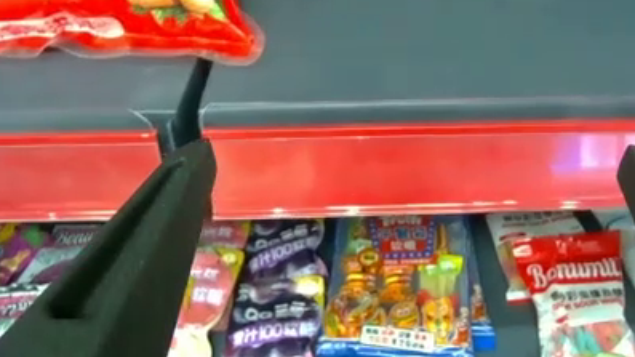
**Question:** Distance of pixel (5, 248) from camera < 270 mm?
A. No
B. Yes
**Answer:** A. No

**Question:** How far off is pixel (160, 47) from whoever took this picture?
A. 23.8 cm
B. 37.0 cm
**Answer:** A. 23.8 cm

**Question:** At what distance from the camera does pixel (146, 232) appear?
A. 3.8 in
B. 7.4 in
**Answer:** A. 3.8 in

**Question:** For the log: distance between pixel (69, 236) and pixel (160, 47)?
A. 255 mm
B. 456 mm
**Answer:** B. 456 mm

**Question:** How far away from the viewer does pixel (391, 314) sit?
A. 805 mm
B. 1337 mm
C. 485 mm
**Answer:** C. 485 mm

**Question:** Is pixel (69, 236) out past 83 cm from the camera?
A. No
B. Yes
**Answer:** A. No

